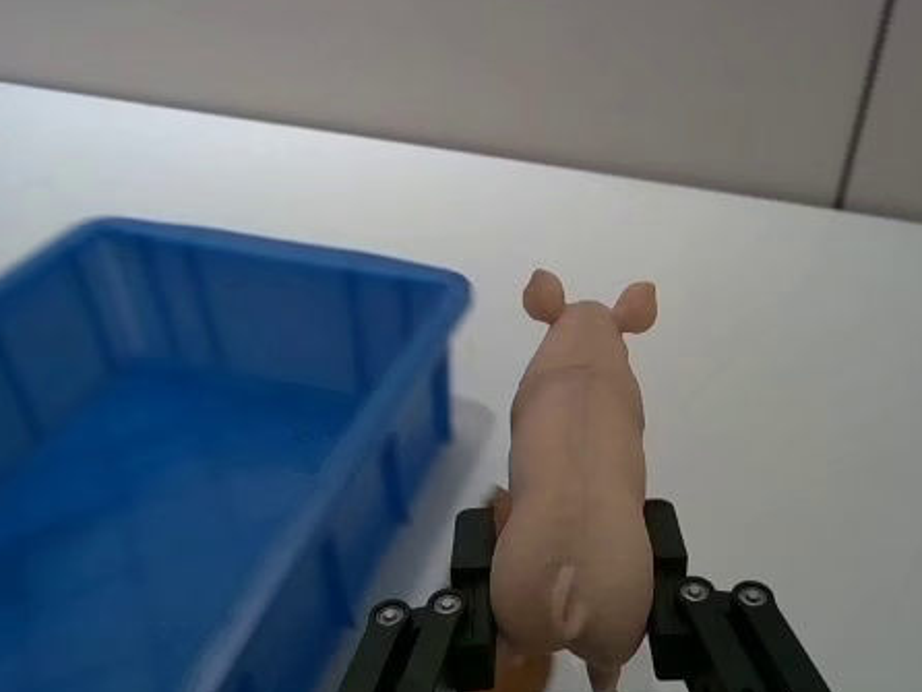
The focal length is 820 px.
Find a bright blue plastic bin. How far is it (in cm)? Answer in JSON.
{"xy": [162, 447], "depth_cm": 33.6}
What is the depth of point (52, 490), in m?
0.32
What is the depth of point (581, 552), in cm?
15.1
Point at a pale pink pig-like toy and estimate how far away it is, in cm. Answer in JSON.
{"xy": [571, 571], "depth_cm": 14.9}
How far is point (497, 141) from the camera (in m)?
0.58
